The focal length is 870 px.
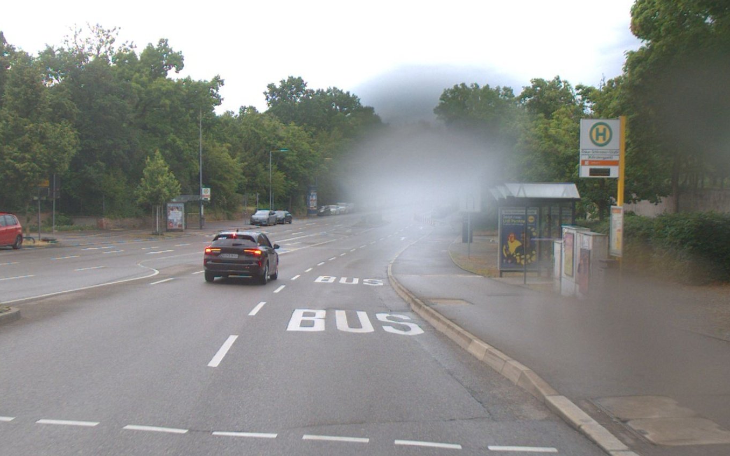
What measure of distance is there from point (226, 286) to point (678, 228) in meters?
11.7

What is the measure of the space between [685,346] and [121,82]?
6767 cm

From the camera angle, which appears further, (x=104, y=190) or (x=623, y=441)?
(x=104, y=190)

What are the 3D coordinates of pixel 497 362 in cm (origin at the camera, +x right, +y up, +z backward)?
(155, -149, -1018)

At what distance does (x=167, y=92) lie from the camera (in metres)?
75.8

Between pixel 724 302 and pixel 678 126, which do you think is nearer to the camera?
pixel 724 302

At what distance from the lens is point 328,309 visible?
17.2 m

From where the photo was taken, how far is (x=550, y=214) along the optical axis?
2796 cm

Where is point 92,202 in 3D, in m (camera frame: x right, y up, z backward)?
(-21.79, 1.99, -68.85)

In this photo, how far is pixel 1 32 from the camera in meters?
60.8

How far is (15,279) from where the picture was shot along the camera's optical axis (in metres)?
22.0

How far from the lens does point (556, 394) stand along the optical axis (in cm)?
792

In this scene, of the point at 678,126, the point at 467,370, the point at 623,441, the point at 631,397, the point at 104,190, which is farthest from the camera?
the point at 104,190

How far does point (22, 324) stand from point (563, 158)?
2322 cm

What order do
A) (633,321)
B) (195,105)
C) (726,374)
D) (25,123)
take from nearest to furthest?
1. (726,374)
2. (633,321)
3. (25,123)
4. (195,105)

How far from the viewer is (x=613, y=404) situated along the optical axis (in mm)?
7606

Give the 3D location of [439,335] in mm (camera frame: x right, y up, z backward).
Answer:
(1125, -1554, -13209)

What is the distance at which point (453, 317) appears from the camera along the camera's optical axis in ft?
47.0

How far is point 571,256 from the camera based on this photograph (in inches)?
751

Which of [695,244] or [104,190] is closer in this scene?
[695,244]

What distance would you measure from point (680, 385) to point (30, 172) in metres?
38.0

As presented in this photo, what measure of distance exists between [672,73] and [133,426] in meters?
20.3

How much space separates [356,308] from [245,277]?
6.37 metres
